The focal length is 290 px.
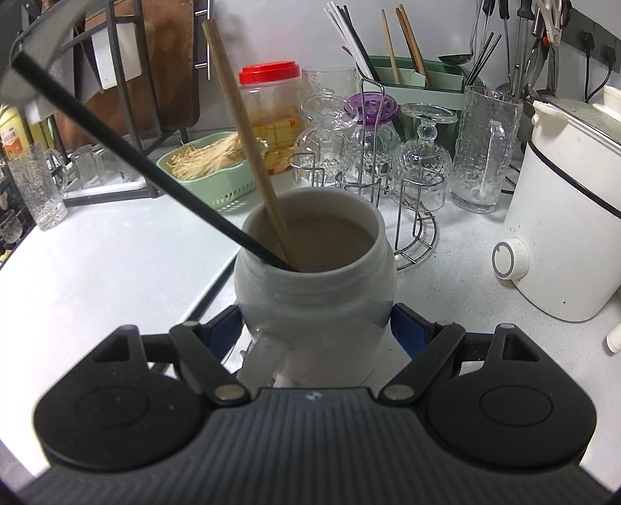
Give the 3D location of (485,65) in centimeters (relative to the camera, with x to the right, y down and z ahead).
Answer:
(28.1, -29.0, 34.3)

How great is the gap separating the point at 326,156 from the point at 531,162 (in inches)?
8.20

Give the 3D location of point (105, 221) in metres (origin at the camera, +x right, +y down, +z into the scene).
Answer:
(-0.325, -0.033, 0.360)

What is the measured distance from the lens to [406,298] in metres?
0.24

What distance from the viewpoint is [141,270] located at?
28.0 cm

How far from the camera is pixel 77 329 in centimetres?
21.6

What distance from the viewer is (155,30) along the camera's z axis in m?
0.33

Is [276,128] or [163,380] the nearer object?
[163,380]

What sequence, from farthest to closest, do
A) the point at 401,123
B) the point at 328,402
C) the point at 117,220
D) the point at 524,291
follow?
the point at 117,220, the point at 401,123, the point at 524,291, the point at 328,402

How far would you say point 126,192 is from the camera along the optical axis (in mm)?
392

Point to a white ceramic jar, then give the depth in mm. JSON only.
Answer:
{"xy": [315, 288], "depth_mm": 100}

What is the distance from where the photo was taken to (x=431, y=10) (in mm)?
315

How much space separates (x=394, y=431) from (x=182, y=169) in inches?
15.41

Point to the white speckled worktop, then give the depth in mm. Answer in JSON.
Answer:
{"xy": [117, 272], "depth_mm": 278}

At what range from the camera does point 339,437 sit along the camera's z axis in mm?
43

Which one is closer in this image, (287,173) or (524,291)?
(524,291)

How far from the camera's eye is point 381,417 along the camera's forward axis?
48 mm

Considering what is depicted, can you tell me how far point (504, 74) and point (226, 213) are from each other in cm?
49.9

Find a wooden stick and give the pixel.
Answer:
[243,124]

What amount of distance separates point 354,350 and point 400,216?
0.771ft
